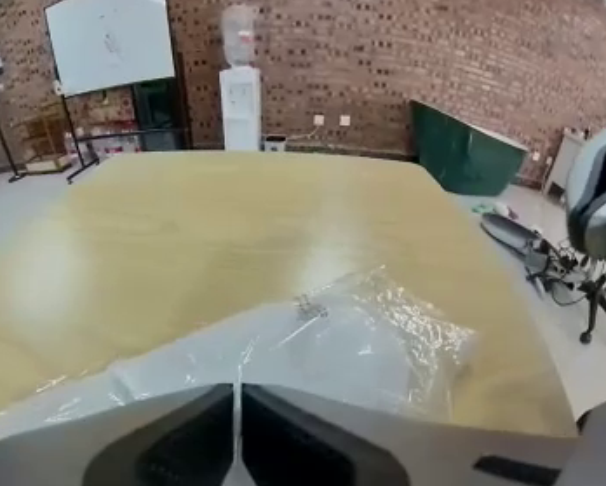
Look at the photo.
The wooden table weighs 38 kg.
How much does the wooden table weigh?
The wooden table weighs 38 kg.
Which is nearest the camera out of the spot at pixel (349, 108) and the spot at (371, 337)?
The spot at (371, 337)
Need depth of the spot at pixel (343, 251) from the camera.
10.2 in
I want to know how far the spot at pixel (91, 281) is from the camera.
7.2 in
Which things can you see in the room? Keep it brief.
Table, clear plastic, whiteboard, water dispenser, brick wall, wall outlets, green object, part of a chair.
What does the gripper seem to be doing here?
It seems to be handling a sheet or bag of clear plastic on a table.
Is it the case that the spot at pixel (136, 340) is closer to the camera than the spot at pixel (234, 114)? Return a boolean.
True
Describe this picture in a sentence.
A gripper is over a light wooden table with crinkled clear plastic on it, in a room with a brick wall, a whiteboard and a water dispenser.
